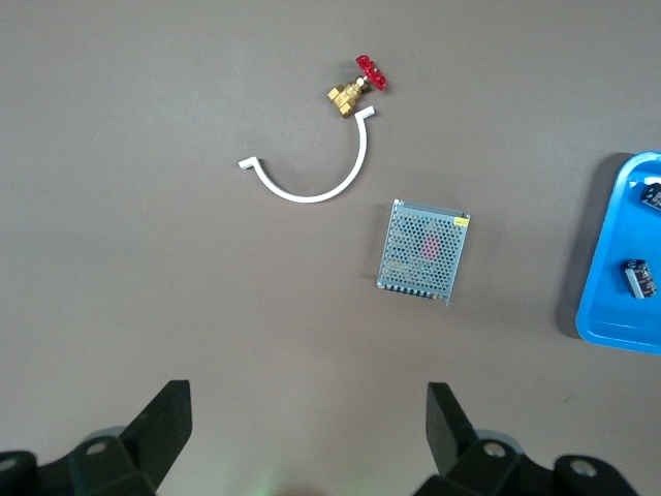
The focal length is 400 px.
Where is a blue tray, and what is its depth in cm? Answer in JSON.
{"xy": [611, 319], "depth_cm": 57.3}
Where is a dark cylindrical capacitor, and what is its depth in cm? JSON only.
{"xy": [636, 269], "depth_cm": 53.0}
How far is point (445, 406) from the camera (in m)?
0.127
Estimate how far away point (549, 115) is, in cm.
52.6
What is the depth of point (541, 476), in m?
0.100
